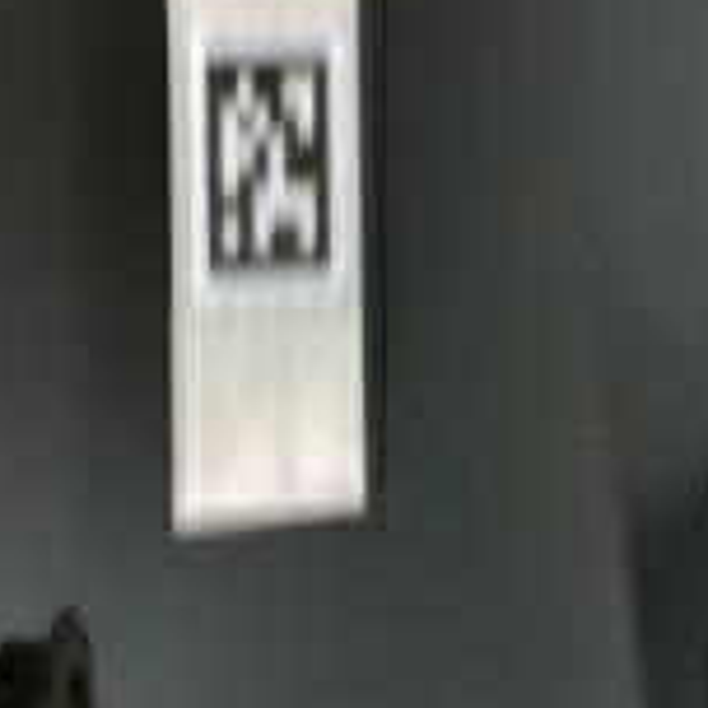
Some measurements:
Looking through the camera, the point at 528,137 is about 5.9 in away.
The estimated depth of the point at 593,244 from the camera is 5.9 in.
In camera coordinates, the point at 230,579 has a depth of 5.6 in.
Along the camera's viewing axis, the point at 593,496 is 5.9 in out.
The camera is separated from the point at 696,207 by 6.0 in.
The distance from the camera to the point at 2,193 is 5.4 in.
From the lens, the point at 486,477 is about 5.8 in away.
